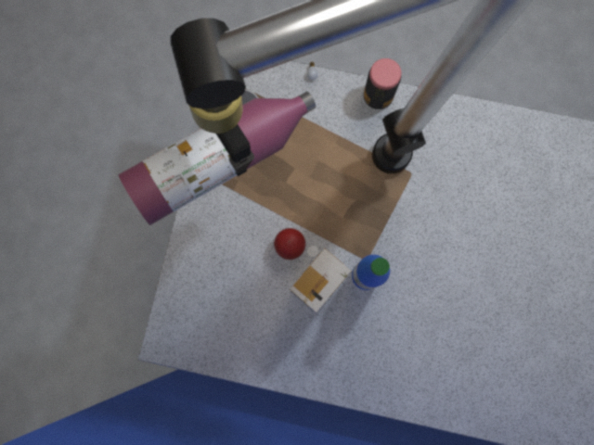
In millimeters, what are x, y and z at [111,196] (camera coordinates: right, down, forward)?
(-613, -88, 1806)

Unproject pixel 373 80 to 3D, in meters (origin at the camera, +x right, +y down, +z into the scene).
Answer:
(0.153, -0.284, 1.086)

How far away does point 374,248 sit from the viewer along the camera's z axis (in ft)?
3.773

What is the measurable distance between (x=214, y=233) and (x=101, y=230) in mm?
780

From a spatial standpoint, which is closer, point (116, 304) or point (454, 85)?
point (454, 85)

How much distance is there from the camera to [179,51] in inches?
21.73

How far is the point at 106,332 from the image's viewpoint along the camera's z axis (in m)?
1.732

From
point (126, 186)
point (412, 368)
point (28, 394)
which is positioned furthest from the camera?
point (28, 394)

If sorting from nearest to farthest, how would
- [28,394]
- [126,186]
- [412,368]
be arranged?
[126,186]
[412,368]
[28,394]

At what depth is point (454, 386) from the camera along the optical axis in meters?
1.101

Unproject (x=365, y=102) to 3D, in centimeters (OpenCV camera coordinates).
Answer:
(15.1, -26.5, 120.4)

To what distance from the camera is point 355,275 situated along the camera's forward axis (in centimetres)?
104.8

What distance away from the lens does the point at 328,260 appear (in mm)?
975

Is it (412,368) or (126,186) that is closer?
(126,186)

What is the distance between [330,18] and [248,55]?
89mm

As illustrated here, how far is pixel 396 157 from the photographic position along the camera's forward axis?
3.631 feet

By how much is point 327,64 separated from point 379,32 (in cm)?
21.4

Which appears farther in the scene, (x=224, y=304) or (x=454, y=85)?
(x=224, y=304)

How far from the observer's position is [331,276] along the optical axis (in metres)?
0.970

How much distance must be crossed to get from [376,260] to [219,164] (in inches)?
12.29

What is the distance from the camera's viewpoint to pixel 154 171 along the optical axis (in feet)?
2.543

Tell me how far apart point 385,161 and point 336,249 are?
21.2 centimetres

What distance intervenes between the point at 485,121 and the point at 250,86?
524 mm
